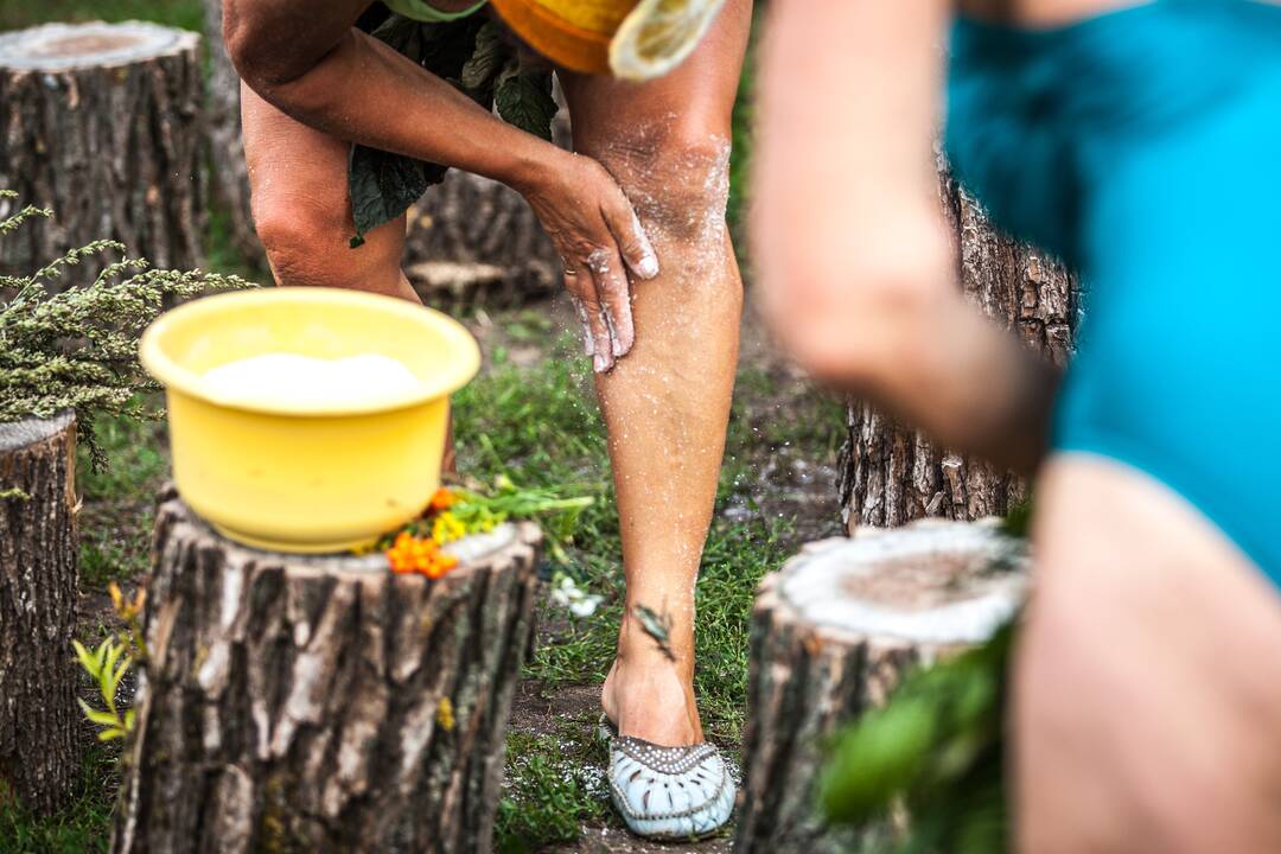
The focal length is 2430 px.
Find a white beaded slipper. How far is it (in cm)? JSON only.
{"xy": [669, 788], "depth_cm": 204.8}
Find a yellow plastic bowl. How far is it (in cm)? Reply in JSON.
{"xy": [306, 441], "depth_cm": 166.5}
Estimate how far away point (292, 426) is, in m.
1.66
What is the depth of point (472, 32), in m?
2.15
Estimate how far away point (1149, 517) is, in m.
1.42
